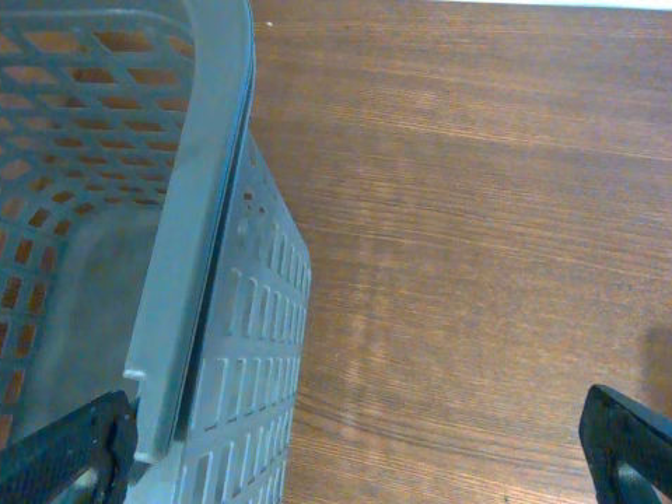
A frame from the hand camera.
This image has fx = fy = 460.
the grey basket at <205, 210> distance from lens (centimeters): 12.3
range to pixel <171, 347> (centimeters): 11.7
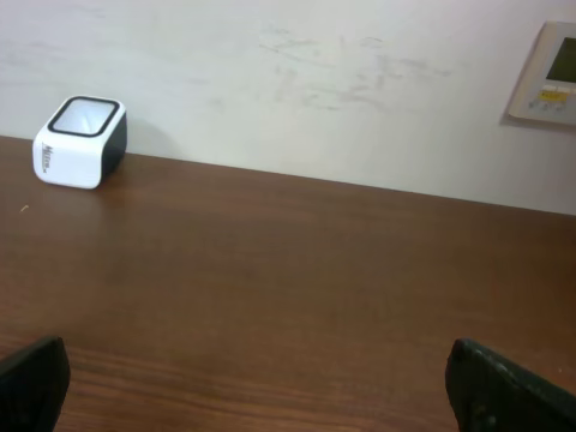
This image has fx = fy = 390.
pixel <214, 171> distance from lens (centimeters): 60.7
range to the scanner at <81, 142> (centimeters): 46.6
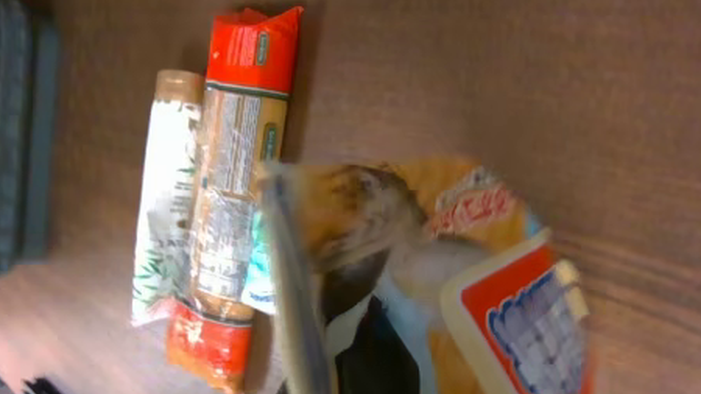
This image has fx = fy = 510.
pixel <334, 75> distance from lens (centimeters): 37.4
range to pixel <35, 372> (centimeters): 65.3
